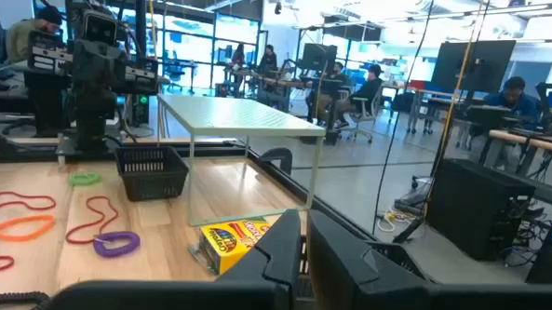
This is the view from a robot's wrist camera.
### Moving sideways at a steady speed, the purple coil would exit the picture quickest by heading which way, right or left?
left

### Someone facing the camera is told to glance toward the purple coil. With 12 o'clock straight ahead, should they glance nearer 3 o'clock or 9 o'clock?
3 o'clock

